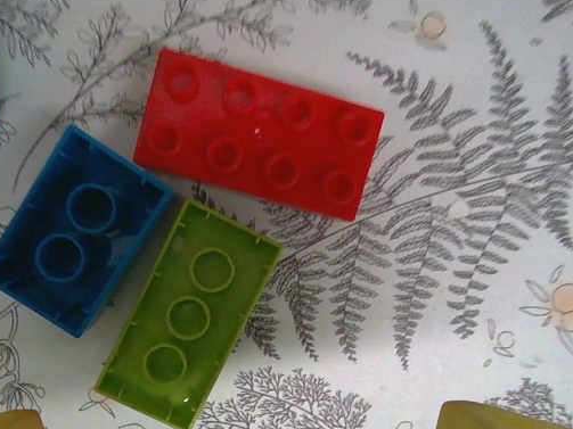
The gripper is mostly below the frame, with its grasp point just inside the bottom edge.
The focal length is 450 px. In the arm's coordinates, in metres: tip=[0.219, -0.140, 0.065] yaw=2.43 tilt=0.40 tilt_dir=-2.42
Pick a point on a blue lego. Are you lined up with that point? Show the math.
Blue lego: pixel (74, 244)
Going straight down, the gripper lands at: (231, 370)
Error right in the picture: about -0.043 m
Error up in the picture: about 0.039 m
Picture right, in the arm's axes = (cos(yaw), sin(yaw)) = (cos(2.43), sin(2.43)) = (-0.757, 0.653)
Picture up, in the arm's axes = (-sin(yaw), cos(yaw)) = (-0.653, -0.757)
Move = error right * picture right + error up * picture up = -0.043 * (-0.757, 0.653) + 0.039 * (-0.653, -0.757) = (0.007, -0.058) m
New position = tip + move = (0.219, -0.140) + (0.007, -0.058) = (0.226, -0.198) m
Length of the move = sqrt(0.007^2 + (-0.058)^2) = 0.058 m
Lined up (within 0.02 m)? 0.058 >= 0.02, so no
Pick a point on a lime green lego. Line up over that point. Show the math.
Lime green lego: pixel (188, 310)
Going straight down, the gripper lands at: (231, 370)
Error right in the picture: about -0.012 m
Error up in the picture: about 0.019 m
Picture right, in the arm's axes = (cos(yaw), sin(yaw)) = (cos(2.43), sin(2.43)) = (-0.757, 0.653)
Picture up, in the arm's axes = (-sin(yaw), cos(yaw)) = (-0.653, -0.757)
Move = error right * picture right + error up * picture up = -0.012 * (-0.757, 0.653) + 0.019 * (-0.653, -0.757) = (-0.003, -0.022) m
New position = tip + move = (0.219, -0.140) + (-0.003, -0.022) = (0.216, -0.162) m
Length of the move = sqrt((-0.003)^2 + (-0.022)^2) = 0.022 m
Already lined up (within 0.02 m)? 0.022 >= 0.02, so no
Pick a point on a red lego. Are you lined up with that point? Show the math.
Red lego: pixel (256, 147)
Going straight down, the gripper lands at: (231, 370)
Error right in the picture: about 0.008 m
Error up in the picture: about 0.065 m
Picture right, in the arm's axes = (cos(yaw), sin(yaw)) = (cos(2.43), sin(2.43)) = (-0.757, 0.653)
Picture up, in the arm's axes = (-sin(yaw), cos(yaw)) = (-0.653, -0.757)
Move = error right * picture right + error up * picture up = 0.008 * (-0.757, 0.653) + 0.065 * (-0.653, -0.757) = (-0.049, -0.044) m
New position = tip + move = (0.219, -0.140) + (-0.049, -0.044) = (0.170, -0.184) m
Length of the move = sqrt((-0.049)^2 + (-0.044)^2) = 0.066 m
Lined up (within 0.02 m)? 0.066 >= 0.02, so no
